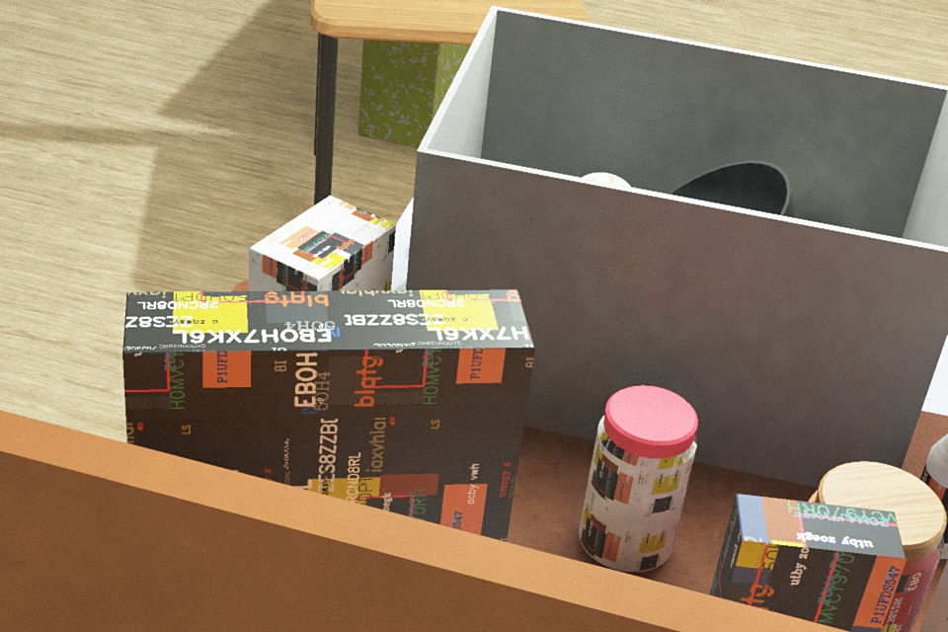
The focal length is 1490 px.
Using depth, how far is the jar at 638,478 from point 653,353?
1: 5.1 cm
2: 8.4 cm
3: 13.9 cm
3
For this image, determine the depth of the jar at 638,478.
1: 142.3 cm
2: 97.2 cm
2
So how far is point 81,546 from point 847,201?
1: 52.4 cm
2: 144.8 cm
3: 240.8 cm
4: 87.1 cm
4
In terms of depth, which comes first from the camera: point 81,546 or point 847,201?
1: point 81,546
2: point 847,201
1
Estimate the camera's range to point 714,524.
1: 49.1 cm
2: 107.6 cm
2
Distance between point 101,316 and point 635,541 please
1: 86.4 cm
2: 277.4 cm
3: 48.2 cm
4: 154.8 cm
4
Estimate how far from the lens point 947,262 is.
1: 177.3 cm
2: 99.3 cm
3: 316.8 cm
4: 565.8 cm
2
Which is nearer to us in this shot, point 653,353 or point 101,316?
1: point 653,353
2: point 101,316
1
